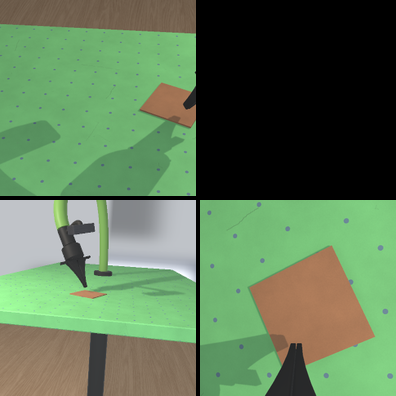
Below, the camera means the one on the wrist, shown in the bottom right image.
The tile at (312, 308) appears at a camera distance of seventeen centimetres.
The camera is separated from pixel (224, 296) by nineteen centimetres.
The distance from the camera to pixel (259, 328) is nineteen centimetres.
